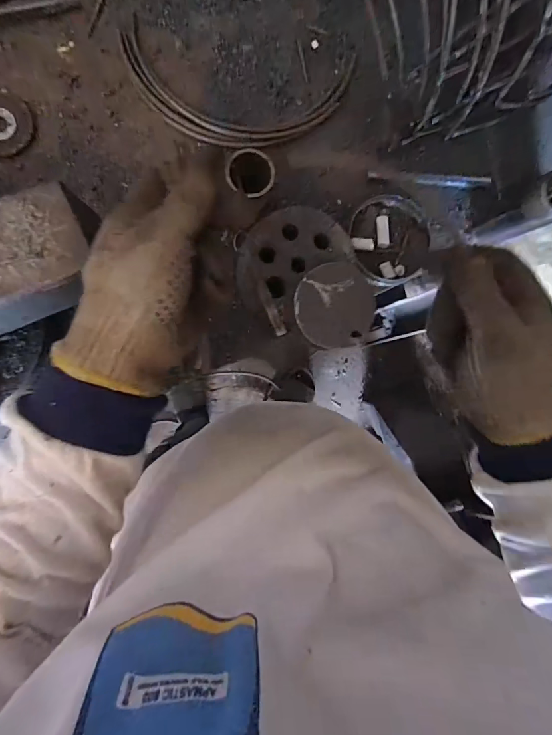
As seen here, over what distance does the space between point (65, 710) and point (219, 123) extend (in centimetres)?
44.4

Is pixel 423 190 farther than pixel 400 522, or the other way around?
pixel 423 190

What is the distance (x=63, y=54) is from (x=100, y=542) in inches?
17.26

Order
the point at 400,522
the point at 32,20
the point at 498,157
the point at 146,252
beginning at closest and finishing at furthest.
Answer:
the point at 146,252
the point at 400,522
the point at 32,20
the point at 498,157

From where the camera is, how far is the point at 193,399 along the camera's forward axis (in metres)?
1.275

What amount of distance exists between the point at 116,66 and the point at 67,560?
0.435 meters

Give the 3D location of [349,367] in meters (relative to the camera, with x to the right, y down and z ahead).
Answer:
(0.249, -0.004, 1.357)

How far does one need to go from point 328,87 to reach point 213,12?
13.9 centimetres

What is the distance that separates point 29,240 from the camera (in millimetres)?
237

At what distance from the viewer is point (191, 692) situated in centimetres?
15.8

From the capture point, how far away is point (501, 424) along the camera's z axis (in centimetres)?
28.0

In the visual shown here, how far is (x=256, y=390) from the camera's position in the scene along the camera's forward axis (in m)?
1.301

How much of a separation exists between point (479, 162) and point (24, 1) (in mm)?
491

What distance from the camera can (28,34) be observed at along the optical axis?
350mm

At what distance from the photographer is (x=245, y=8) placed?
38.7 cm

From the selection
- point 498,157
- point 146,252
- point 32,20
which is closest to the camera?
point 146,252

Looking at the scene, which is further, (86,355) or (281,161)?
(281,161)

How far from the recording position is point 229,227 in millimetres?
392

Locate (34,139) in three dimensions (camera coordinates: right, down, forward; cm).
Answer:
(-23.1, -21.8, 35.5)

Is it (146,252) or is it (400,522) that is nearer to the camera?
(146,252)

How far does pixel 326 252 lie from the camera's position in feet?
1.200

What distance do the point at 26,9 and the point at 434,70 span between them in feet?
1.270

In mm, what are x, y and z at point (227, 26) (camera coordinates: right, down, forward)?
(-50, -351, 384)
